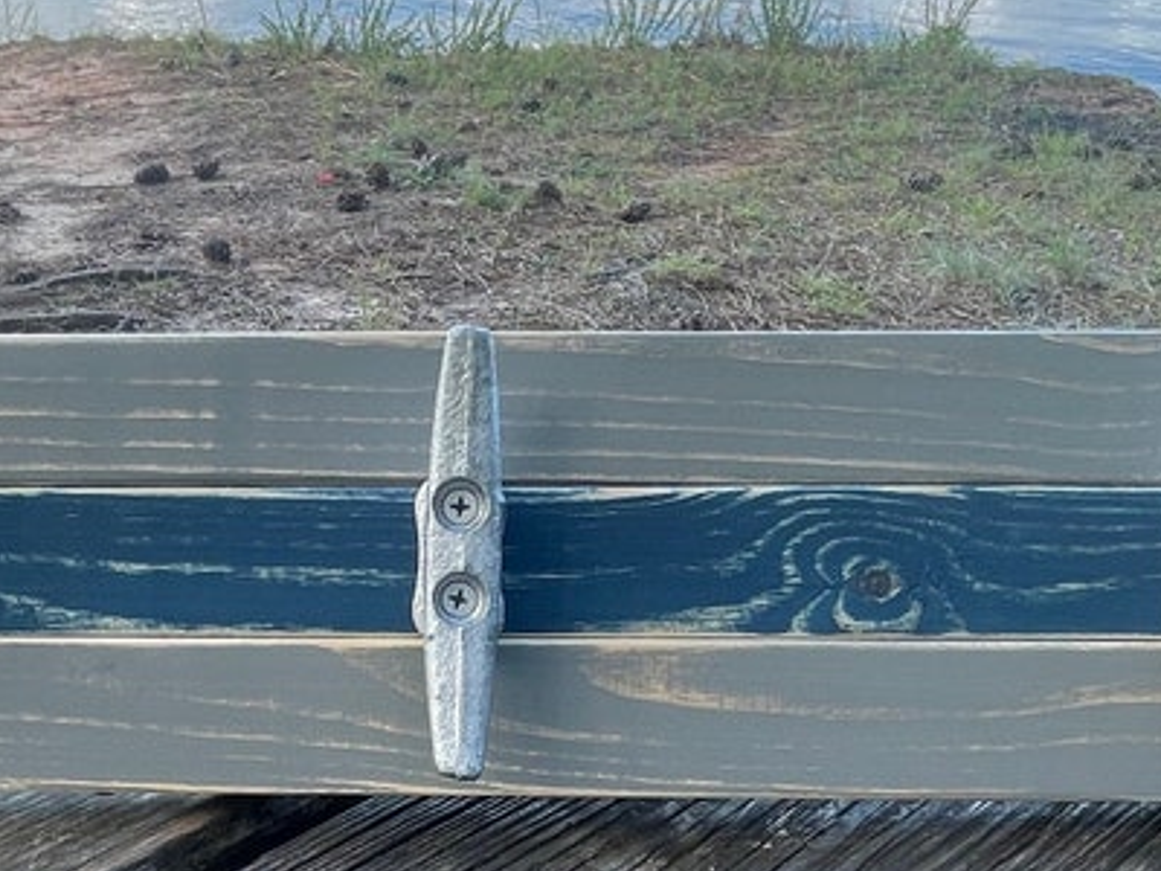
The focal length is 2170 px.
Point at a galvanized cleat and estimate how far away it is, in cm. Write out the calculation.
Location: (462, 553)
Endpoints: (454, 773), (468, 329)
Apparent span = sqrt((468 - 454)^2 + (773 - 329)^2) = 444 px
True span ≈ 11.2 cm
Depth = focal length * true span / apparent span = 2170 * 11.2 / 444 = 54.7 cm
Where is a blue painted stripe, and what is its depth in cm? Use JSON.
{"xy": [552, 564], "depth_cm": 56.5}
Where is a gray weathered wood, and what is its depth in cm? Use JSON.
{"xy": [538, 407], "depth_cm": 56.7}
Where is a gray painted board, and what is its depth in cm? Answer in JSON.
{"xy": [535, 709], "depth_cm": 56.6}
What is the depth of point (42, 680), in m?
0.578
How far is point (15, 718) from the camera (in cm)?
57.7
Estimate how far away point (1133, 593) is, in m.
0.562
